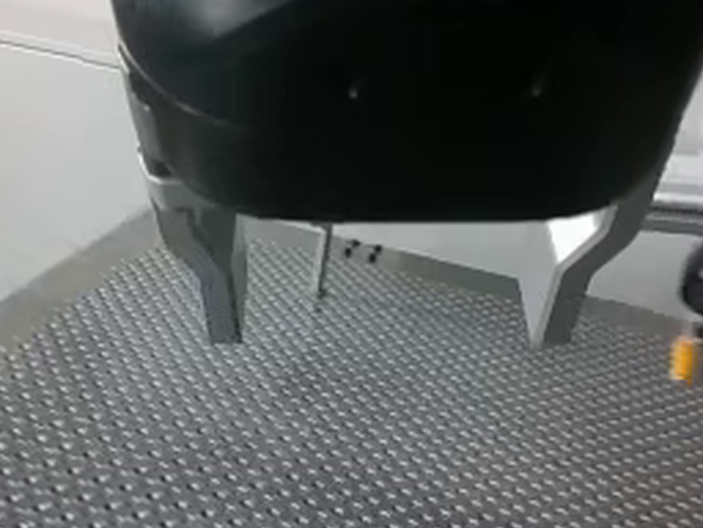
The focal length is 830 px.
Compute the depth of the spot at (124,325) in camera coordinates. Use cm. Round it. From the viewpoint of this photo, the spot at (124,325) is 75 cm away.
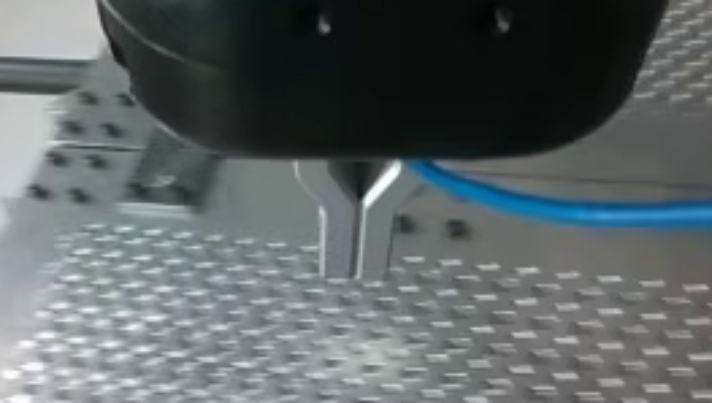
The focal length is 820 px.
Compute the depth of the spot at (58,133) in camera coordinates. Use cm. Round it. From the viewpoint of this photo, the spot at (58,133) is 56 cm away.
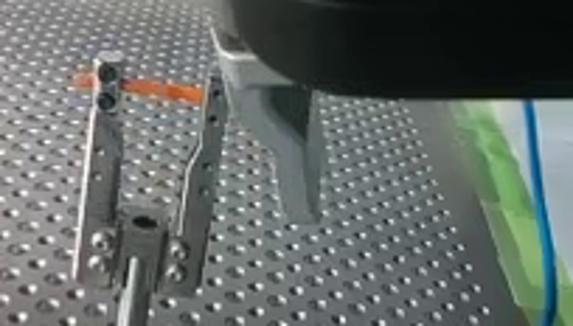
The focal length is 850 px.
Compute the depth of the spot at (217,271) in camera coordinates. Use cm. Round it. From the viewpoint of this photo, the spot at (217,271) is 43 cm away.
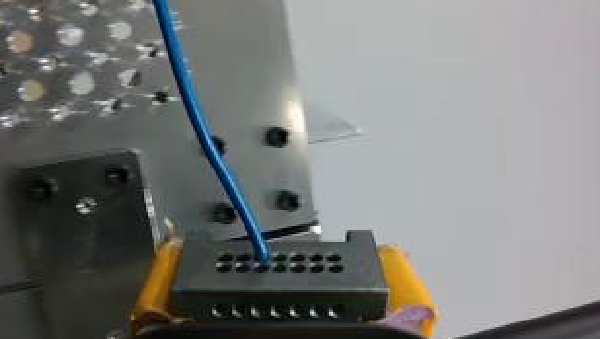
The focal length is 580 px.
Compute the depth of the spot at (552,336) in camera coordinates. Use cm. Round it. From the viewpoint of this photo, the spot at (552,336) is 35 cm away.
